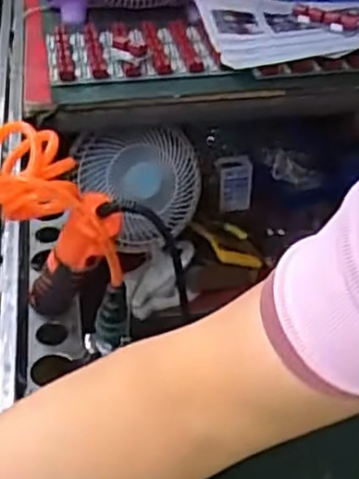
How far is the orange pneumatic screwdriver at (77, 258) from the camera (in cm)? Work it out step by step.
Edge pixels: (106, 195), (47, 317)
Real size across the view: about 12.0 cm
Size in pixels = sqrt((106 - 47)^2 + (317 - 195)^2) = 136 px
Focal length: about 690 px
Distance from the camera = focal length * real size / size in pixels = 690 * 12.0 / 136 = 60.9 cm
